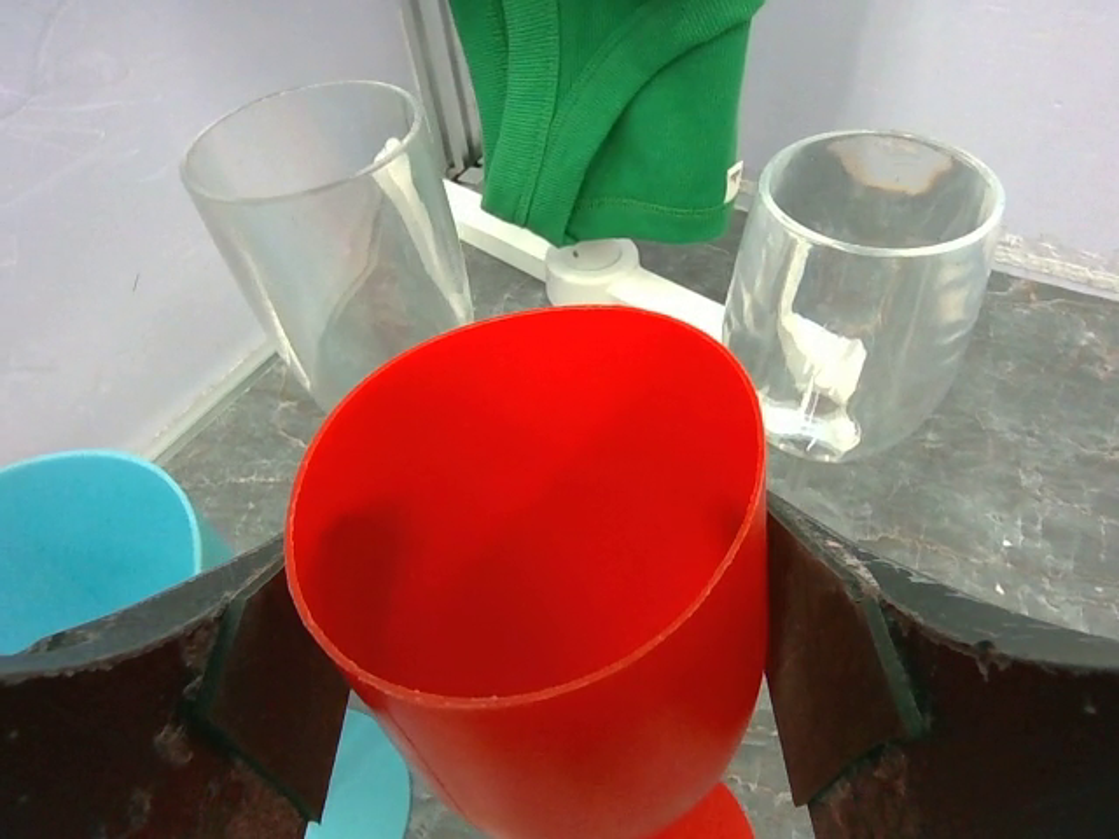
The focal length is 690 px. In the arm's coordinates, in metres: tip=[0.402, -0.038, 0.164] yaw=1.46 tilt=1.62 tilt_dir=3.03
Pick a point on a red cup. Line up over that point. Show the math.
Red cup: pixel (527, 520)
Where the gripper would land: (562, 535)
Gap right in the picture ≈ -0.008 m
Gap up in the picture ≈ 0.002 m
Picture right, in the arm's axes = (cos(yaw), sin(yaw)) = (cos(1.46), sin(1.46)) = (0.111, 0.994)
Picture up, in the arm's axes = (-sin(yaw), cos(yaw)) = (-0.994, 0.111)
Move = gap right × picture right + gap up × picture up = -0.008 × (0.111, 0.994) + 0.002 × (-0.994, 0.111) = (-0.003, -0.008) m
New position = tip + move = (0.402, -0.038) + (-0.003, -0.008) = (0.399, -0.046) m
Distance to move = √((-0.003)² + (-0.008)²) = 0.009 m
Already lined up (within 0.02 m)? 0.009 < 0.02, so yes
